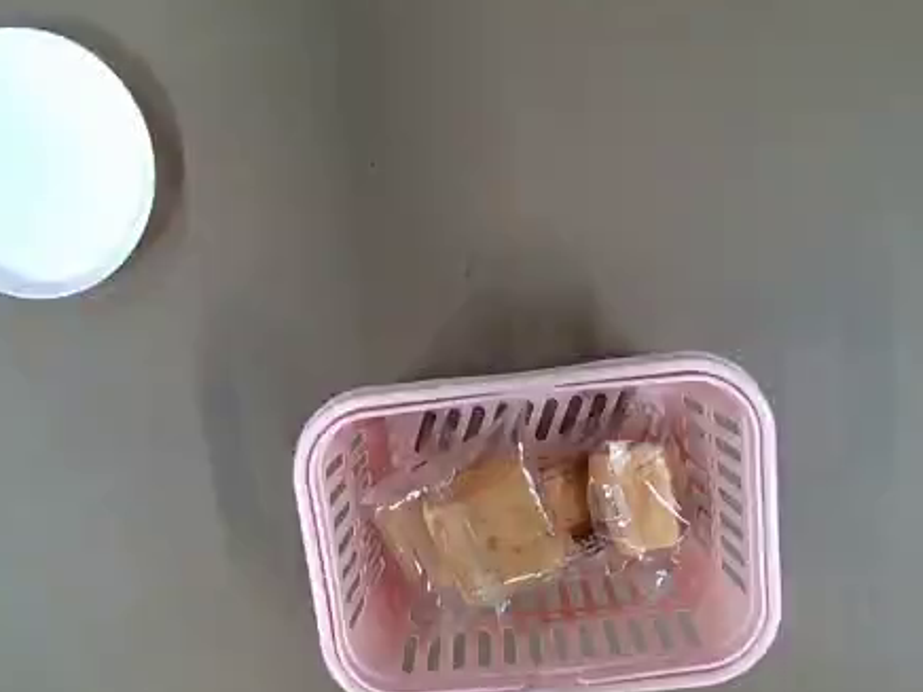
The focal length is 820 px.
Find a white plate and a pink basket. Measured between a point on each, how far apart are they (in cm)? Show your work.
White plate: at (26, 157), depth ~ 58.9 cm
Pink basket: at (595, 638), depth ~ 49.4 cm
Difference across the image ~ 50.9 cm
Depth difference = 58.9 - 49.4 = 9.5 cm
Distance = sqrt(difference across the image**2 + depth difference**2) = sqrt(50.9**2 + 9.5**2) = 51.8 cm
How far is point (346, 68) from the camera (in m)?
0.570
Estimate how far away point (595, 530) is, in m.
0.561
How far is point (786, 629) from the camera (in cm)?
63.6
